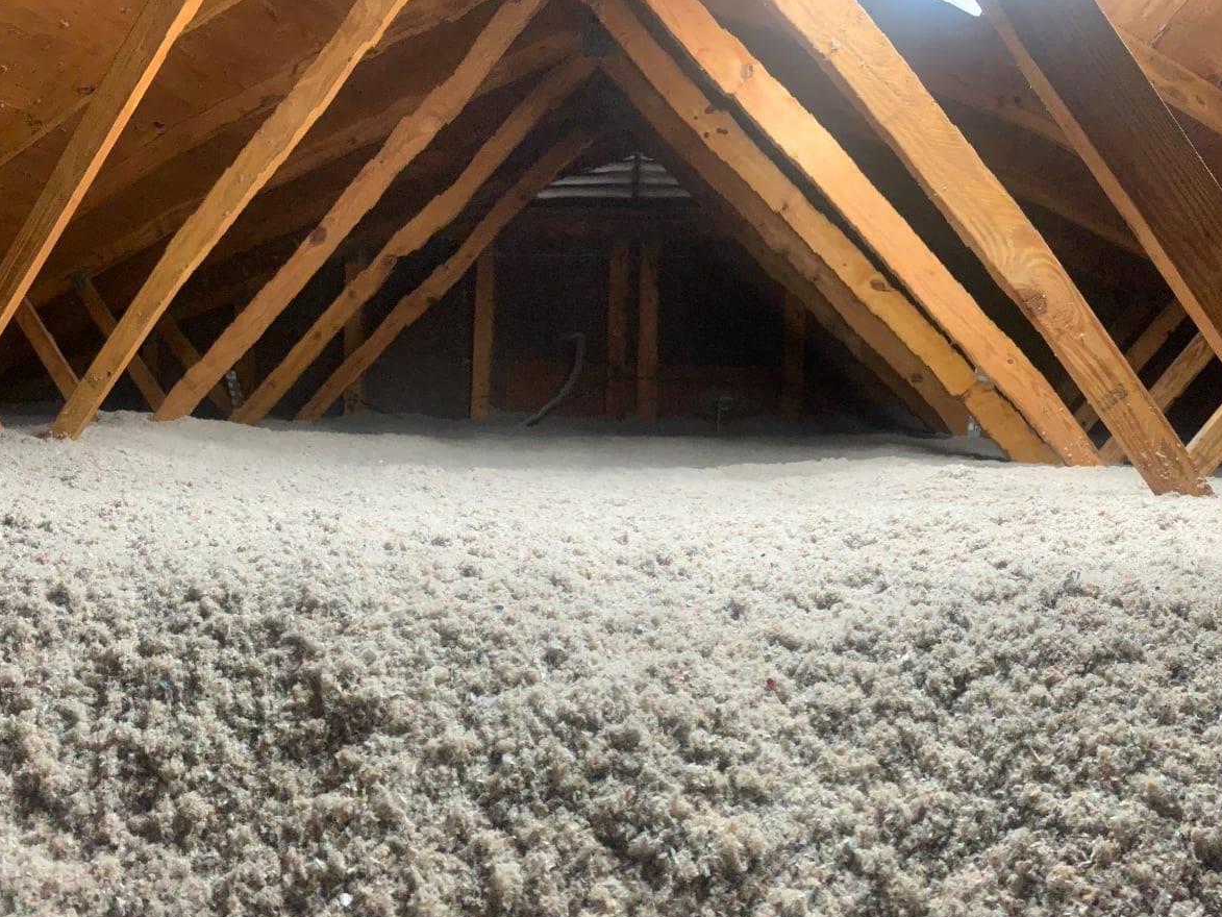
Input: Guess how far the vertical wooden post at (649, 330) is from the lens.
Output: around 475.2 cm
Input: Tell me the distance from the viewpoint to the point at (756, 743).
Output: around 114.5 cm
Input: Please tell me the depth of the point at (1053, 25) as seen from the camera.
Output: around 115.6 cm
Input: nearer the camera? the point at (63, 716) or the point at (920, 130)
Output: the point at (63, 716)
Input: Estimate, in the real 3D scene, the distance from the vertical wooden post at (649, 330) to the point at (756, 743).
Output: around 369.7 cm
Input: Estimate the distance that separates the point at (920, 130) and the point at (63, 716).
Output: around 146.8 cm
